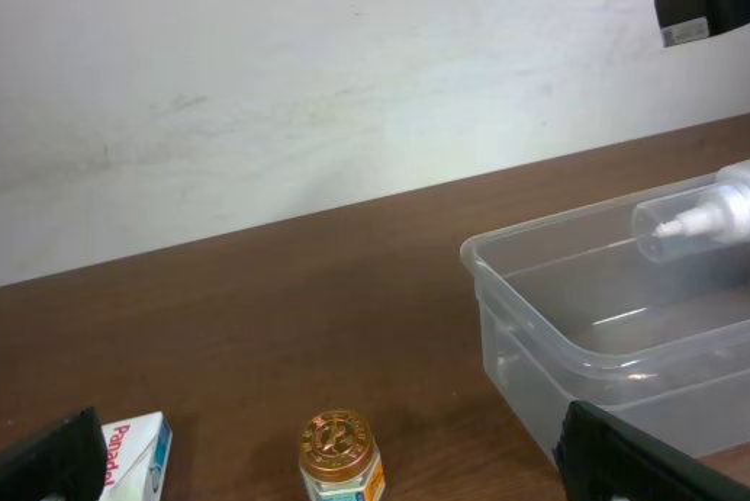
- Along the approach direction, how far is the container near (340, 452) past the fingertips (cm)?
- 10.0 cm
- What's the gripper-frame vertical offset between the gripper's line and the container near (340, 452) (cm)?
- down by 11.8 cm
